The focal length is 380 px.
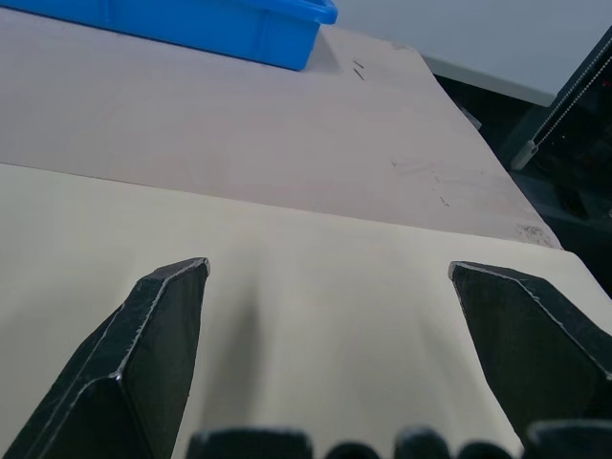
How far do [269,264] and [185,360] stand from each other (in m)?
0.081

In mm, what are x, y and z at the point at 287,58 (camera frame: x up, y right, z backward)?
(157, -14, -342)

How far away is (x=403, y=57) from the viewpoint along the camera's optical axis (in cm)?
52.2

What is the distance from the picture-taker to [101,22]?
294 millimetres

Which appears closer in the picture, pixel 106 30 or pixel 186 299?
pixel 186 299

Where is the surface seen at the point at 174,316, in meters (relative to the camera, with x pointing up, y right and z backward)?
(-0.017, -0.026, -0.076)

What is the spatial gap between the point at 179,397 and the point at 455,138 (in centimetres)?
35.8

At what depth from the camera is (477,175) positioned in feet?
1.029

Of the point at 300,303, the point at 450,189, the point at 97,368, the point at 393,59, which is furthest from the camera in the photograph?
the point at 393,59

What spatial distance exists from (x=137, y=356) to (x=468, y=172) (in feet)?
1.015

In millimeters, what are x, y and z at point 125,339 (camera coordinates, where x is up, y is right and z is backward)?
(-18, -29, -61)

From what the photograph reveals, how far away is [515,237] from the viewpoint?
0.258m

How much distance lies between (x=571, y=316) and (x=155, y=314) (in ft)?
0.240

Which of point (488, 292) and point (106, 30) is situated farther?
point (106, 30)

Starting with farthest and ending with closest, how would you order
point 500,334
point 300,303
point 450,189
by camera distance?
point 450,189, point 300,303, point 500,334

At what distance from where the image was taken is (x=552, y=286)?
0.243 feet

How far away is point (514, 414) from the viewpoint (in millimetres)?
76

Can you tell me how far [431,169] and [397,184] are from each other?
0.049 m

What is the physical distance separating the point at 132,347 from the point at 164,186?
0.143 m

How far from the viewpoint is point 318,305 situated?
150 millimetres

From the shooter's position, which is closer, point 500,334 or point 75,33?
point 500,334

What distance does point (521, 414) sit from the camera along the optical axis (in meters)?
0.074

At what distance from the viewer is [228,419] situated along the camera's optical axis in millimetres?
110
